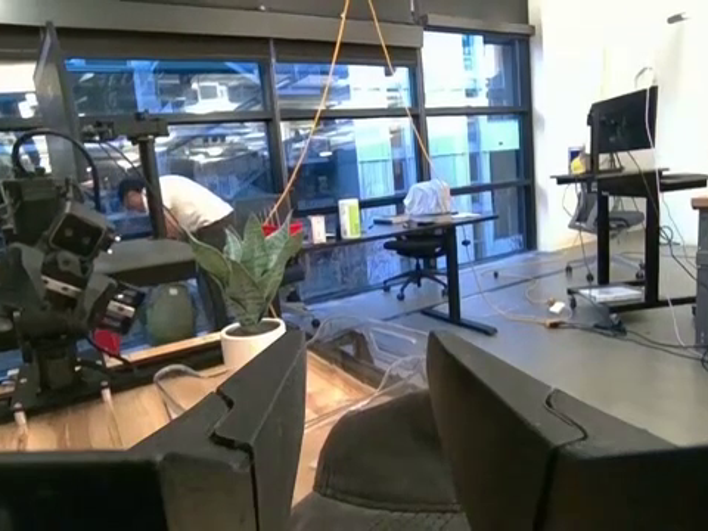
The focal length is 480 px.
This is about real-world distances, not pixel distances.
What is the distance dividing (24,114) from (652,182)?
13.903 ft

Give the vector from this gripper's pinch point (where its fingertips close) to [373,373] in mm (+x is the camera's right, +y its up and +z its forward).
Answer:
(21, -128, 539)

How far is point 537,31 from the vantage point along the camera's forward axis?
5.33m

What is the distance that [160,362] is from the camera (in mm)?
767

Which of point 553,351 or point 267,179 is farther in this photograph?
point 267,179

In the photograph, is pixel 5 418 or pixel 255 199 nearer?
pixel 5 418

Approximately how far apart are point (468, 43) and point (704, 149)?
100.56 inches

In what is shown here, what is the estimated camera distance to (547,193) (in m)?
5.58

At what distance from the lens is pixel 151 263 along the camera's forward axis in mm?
1051

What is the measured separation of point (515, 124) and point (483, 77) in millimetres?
687

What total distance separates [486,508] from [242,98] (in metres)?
4.32

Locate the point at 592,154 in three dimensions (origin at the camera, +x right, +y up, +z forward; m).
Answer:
(1.622, 0.762, 3.337)

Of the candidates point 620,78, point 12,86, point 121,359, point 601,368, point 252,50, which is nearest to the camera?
point 121,359

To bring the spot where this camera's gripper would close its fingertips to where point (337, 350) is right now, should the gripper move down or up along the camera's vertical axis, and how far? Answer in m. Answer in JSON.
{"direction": "down", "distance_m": 0.112}

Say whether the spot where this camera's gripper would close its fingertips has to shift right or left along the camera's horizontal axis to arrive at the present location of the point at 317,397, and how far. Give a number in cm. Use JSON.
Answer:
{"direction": "left", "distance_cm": 5.3}

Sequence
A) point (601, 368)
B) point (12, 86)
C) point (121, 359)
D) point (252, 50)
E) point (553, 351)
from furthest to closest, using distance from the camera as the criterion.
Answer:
point (252, 50) > point (12, 86) > point (553, 351) > point (601, 368) > point (121, 359)

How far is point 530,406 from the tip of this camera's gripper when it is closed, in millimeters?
45

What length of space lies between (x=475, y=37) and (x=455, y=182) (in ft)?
5.12

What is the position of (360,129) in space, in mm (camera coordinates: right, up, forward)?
(57, 1330, 4667)

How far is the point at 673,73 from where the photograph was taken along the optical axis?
4864 millimetres

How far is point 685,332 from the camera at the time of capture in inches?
117.65

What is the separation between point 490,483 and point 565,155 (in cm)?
595.9

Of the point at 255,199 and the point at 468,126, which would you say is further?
the point at 468,126

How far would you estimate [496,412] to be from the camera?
0.07m

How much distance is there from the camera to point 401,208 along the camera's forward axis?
501.8cm

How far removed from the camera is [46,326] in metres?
0.62

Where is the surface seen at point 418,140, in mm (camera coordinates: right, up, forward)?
(656, 1291, 4989)
